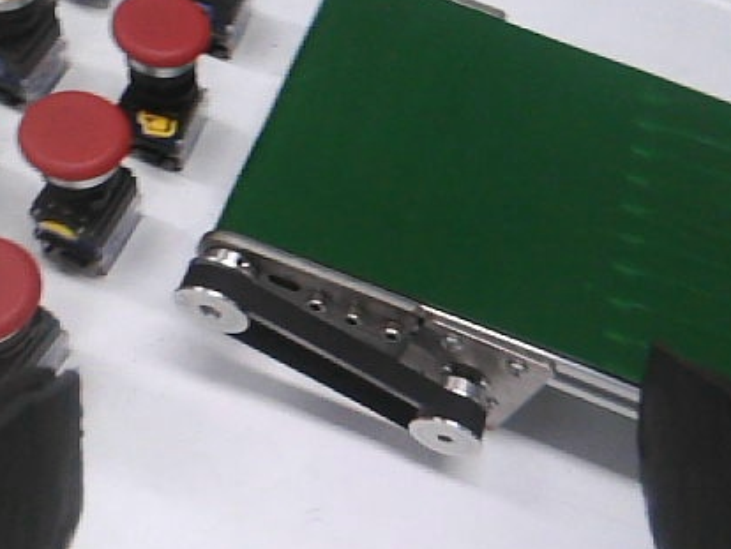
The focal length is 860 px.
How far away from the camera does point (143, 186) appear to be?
0.383m

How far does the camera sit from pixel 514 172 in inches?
13.36

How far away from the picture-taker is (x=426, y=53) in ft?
1.179

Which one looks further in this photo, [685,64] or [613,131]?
[685,64]

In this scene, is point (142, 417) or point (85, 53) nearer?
point (142, 417)

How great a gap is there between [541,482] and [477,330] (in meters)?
0.088

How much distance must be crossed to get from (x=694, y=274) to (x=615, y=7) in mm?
223

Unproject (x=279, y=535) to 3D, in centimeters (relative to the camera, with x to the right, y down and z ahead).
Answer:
(-3.2, 9.6, 32.6)

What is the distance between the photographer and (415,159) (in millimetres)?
333

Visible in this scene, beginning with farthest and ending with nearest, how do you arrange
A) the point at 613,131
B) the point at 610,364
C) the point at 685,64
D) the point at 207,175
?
the point at 685,64 → the point at 207,175 → the point at 613,131 → the point at 610,364

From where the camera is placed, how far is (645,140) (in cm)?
35.9

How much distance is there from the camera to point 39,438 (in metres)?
0.092

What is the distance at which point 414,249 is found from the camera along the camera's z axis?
0.314 m

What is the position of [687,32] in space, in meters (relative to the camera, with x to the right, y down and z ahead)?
(0.186, -0.140, 0.495)

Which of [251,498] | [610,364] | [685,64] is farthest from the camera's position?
[685,64]

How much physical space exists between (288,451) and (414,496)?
5.2cm

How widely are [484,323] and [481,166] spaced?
0.068 meters

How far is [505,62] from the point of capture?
36.5 centimetres

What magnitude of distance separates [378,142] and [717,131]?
0.149 meters

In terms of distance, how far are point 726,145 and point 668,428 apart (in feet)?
0.978

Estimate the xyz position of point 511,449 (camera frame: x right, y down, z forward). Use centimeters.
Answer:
(5.9, 7.1, 35.9)

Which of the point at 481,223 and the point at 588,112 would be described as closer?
the point at 481,223

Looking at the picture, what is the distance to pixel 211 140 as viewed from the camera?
400mm
